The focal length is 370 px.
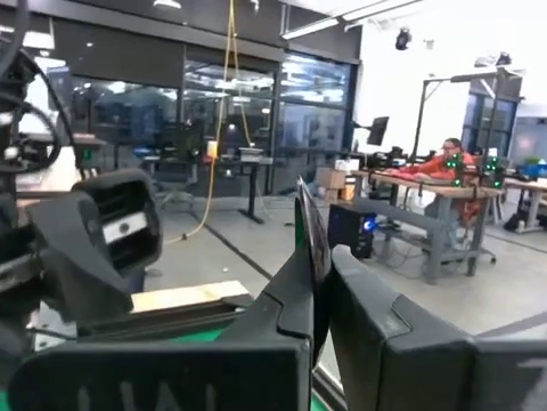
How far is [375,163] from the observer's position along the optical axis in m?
3.673

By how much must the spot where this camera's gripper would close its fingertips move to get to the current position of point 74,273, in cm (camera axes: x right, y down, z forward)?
(-9.6, 1.0, 4.6)

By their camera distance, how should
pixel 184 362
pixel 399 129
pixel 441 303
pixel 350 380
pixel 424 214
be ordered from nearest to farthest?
pixel 184 362 → pixel 350 380 → pixel 441 303 → pixel 424 214 → pixel 399 129

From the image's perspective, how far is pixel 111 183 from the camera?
22.5 centimetres

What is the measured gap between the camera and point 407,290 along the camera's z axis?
282.4 centimetres

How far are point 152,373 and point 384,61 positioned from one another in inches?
200.64

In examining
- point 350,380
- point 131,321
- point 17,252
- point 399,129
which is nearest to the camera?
point 350,380

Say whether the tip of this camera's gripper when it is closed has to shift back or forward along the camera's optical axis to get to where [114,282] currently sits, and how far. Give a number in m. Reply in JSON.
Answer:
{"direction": "forward", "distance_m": 0.037}

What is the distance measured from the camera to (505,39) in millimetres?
4005

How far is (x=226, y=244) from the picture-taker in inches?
141.09

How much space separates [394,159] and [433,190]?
0.877m

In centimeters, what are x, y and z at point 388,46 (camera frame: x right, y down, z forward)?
(142.6, -197.8, 454.5)

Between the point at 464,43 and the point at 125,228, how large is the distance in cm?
487.5

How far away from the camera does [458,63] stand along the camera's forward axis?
4.184 metres

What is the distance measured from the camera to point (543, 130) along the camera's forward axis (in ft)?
14.198

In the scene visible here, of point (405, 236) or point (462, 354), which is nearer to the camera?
point (462, 354)

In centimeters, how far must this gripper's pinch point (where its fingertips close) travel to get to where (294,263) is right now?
2.1

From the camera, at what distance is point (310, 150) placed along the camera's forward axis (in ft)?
15.738

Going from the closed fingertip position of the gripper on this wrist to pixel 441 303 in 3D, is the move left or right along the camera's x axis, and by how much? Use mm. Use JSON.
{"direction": "right", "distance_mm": 1211}

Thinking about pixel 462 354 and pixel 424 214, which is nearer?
pixel 462 354

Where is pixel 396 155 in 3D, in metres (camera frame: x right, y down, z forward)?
(1.205, -0.488, 3.610)

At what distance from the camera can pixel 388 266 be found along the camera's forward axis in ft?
10.825

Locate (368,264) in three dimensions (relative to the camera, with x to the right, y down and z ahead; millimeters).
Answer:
(859, 528, 3330)

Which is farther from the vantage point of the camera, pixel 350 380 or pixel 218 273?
pixel 218 273

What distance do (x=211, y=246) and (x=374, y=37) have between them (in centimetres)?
333.0

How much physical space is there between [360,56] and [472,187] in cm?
265.6

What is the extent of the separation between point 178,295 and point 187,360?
0.739m
